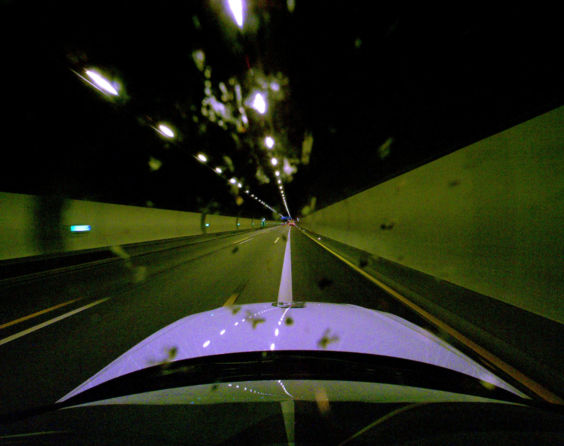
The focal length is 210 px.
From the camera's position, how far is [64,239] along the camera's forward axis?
1198 centimetres

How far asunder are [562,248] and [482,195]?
1589 millimetres

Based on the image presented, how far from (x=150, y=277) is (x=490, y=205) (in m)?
8.50

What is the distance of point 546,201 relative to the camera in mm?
3253

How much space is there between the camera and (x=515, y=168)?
12.0 feet

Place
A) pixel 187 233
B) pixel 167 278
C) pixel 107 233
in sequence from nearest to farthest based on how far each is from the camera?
pixel 167 278, pixel 107 233, pixel 187 233

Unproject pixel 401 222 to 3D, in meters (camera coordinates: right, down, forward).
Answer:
(4.09, 0.02, 7.46)

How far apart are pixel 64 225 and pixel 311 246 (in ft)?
47.2

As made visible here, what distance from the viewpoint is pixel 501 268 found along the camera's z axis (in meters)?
3.81

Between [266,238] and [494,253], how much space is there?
19138 mm

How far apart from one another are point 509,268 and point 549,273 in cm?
54

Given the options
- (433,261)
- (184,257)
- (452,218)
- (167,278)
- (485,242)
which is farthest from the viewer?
(184,257)

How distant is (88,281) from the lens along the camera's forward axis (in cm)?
597

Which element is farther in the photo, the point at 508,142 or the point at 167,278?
the point at 167,278

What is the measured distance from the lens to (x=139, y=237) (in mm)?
17799

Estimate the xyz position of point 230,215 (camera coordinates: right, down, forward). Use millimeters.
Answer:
(-11651, -1349, 44561)

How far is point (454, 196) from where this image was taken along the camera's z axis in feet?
16.6

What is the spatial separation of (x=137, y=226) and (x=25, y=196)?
25.8 ft

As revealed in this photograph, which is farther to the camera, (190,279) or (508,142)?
(190,279)

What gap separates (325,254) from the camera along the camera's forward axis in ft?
33.3

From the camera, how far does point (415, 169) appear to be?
6.27m

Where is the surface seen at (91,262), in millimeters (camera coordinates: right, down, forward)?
(-7156, 1485, 7781)

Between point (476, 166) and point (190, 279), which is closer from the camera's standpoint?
point (476, 166)
